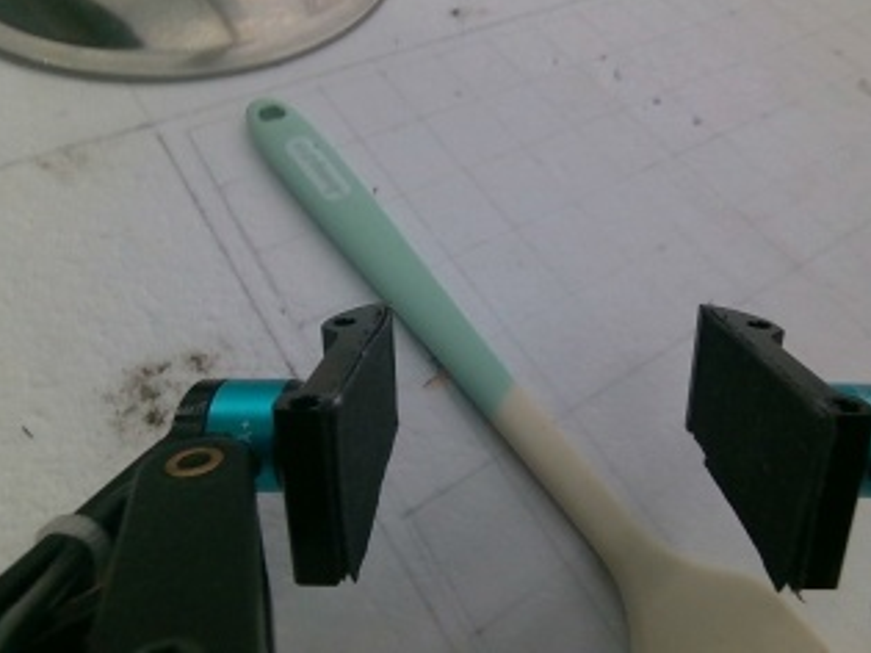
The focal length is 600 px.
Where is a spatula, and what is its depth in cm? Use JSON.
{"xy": [700, 607], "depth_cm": 11.0}
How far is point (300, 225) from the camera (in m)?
0.149
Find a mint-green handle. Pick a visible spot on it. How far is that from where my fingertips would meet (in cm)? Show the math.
Where the fingertips would meet: at (537, 360), depth ≈ 11.4 cm
Mint-green handle: at (313, 172), depth ≈ 15.3 cm
Ahead = object depth - fingertip depth = 15.3 - 11.4 = 3.9 cm
Right of the fingertips ≈ -5.4 cm
Down from the fingertips ≈ -4.5 cm
Distance = sqrt(ahead^2 + right^2 + down^2) = sqrt(3.9^2 + (-5.4)^2 + (-4.5)^2) = 8.0 cm
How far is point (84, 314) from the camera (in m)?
0.129
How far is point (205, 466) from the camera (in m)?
0.065
